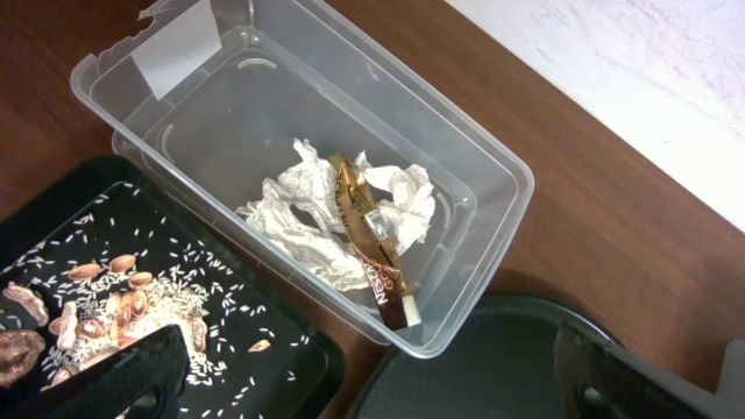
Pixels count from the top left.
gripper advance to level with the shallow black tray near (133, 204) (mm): 228
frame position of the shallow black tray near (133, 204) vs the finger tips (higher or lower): higher
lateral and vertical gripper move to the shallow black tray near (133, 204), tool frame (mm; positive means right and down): [-211, 68]
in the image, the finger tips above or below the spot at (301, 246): below
